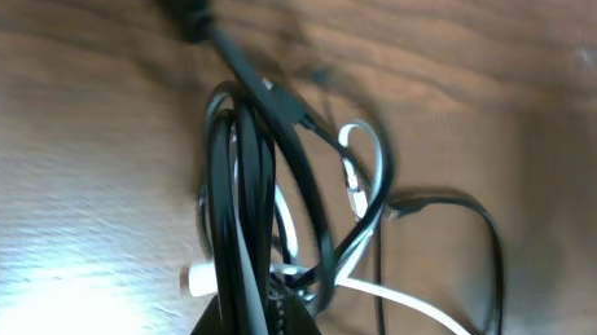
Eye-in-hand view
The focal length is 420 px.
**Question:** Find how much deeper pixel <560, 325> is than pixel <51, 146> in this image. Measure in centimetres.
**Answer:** around 19.9 cm

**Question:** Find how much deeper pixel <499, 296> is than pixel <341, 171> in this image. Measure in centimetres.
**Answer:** around 8.3 cm

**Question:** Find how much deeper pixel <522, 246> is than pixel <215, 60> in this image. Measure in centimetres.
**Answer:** around 13.1 cm

